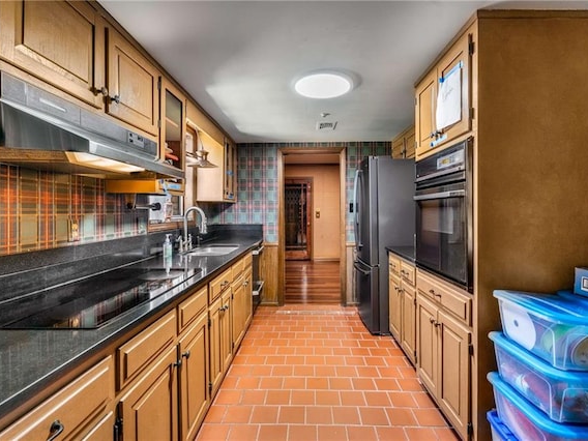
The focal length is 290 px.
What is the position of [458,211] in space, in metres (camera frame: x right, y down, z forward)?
(0.88, -0.05, 1.55)

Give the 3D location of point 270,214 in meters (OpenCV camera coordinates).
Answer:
(-0.32, -0.08, 4.15)

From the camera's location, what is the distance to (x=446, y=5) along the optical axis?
1351mm

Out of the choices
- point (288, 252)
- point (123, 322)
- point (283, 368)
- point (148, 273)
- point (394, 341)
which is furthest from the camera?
point (288, 252)

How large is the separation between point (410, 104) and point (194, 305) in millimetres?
2425

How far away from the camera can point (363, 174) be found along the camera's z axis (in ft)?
10.3

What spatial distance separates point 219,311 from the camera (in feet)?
6.70

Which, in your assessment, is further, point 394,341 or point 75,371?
point 394,341

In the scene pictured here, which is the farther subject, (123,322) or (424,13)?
(424,13)

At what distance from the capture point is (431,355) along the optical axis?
6.23 ft

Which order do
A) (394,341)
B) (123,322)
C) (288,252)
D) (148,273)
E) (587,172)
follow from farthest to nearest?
(288,252), (394,341), (148,273), (587,172), (123,322)

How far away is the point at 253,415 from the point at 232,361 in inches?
27.0

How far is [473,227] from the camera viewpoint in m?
1.42

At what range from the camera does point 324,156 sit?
20.0ft

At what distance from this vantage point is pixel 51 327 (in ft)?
3.28

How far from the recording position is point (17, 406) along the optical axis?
0.63 metres

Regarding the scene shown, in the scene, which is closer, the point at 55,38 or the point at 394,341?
the point at 55,38

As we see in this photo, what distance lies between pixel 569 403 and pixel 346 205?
3.10 metres

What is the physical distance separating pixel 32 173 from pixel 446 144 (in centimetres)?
215

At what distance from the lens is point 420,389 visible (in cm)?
209

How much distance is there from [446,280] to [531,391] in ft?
2.06

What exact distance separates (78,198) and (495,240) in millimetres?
2209

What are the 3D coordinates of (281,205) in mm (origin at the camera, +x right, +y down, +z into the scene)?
(-175, -210, 4133)
